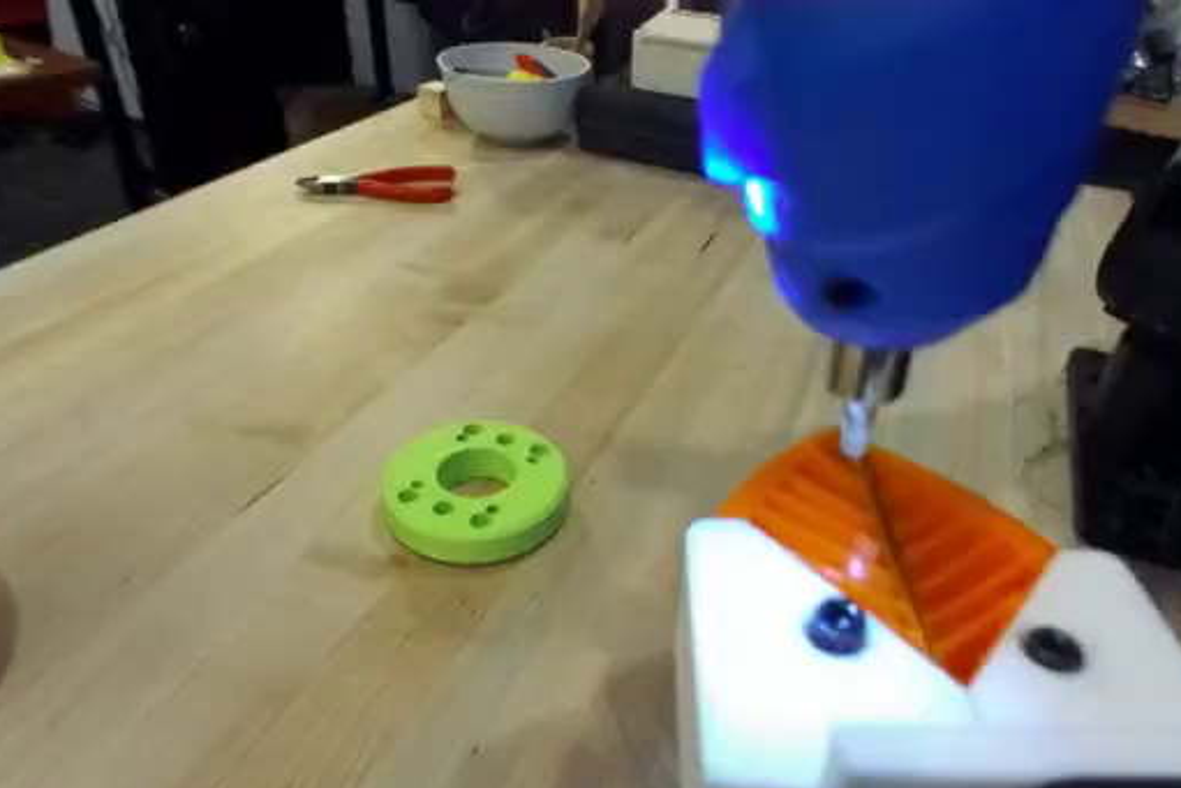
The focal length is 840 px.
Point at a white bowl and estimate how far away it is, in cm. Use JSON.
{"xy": [511, 112], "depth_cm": 81.2}
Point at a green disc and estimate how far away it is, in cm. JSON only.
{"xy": [477, 474], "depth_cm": 42.2}
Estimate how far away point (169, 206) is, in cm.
67.8
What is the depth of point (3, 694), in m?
0.32
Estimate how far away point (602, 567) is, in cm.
38.7
